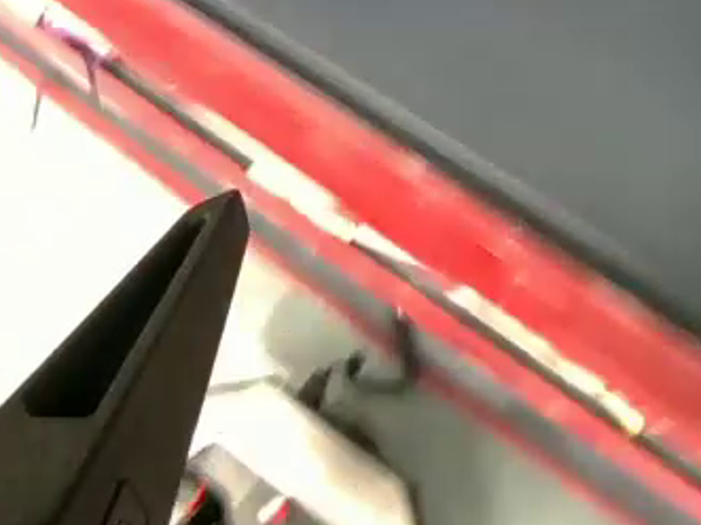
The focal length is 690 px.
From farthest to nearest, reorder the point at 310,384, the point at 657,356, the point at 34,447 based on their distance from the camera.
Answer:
the point at 310,384 > the point at 657,356 > the point at 34,447

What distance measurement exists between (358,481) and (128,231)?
598 millimetres

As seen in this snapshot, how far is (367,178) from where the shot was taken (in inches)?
9.32

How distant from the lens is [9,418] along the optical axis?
82 mm

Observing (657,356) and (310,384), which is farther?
(310,384)

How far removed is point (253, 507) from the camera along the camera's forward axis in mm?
934

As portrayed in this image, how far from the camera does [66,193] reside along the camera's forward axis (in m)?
1.29

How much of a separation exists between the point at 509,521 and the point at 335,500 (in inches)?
10.98

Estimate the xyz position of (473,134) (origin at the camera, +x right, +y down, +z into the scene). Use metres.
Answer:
(0.038, -0.040, 0.212)

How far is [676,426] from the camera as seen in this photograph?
205mm

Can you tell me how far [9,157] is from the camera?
1.33m

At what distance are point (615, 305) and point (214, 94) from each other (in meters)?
0.17

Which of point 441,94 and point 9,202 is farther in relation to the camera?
point 9,202

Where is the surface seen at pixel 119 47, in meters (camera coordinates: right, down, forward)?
(-0.091, -0.086, 0.291)

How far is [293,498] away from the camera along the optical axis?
95.2 cm

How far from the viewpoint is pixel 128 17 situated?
0.28 m

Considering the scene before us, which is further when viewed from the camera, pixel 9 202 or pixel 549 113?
pixel 9 202

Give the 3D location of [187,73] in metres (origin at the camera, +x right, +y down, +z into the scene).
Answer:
(-0.061, -0.072, 0.272)

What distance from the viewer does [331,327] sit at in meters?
1.11

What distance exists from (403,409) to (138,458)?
102.7 cm

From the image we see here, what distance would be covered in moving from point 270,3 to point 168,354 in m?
0.18

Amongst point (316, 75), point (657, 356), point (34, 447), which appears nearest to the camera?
point (34, 447)
